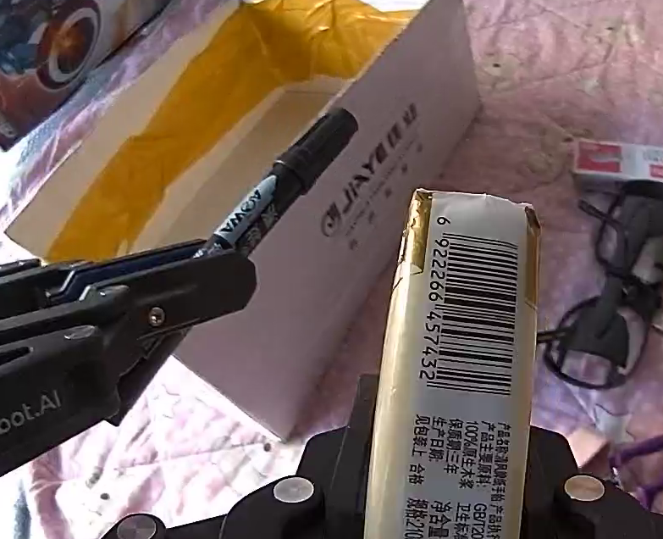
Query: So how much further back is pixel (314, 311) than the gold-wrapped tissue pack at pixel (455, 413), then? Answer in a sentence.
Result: The distance from the camera to pixel (314, 311) minus the distance to the gold-wrapped tissue pack at pixel (455, 413) comes out to 207 mm.
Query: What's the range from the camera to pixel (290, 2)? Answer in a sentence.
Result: The range from the camera to pixel (290, 2) is 419 mm.
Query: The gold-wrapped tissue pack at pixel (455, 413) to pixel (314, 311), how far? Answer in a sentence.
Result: Measured point to point, the gold-wrapped tissue pack at pixel (455, 413) and pixel (314, 311) are 208 mm apart.
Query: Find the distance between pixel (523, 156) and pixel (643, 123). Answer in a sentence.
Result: Pixel (523, 156) and pixel (643, 123) are 101 mm apart.
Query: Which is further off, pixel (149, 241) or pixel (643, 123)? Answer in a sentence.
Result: For pixel (149, 241) versus pixel (643, 123), the deeper object is pixel (149, 241).
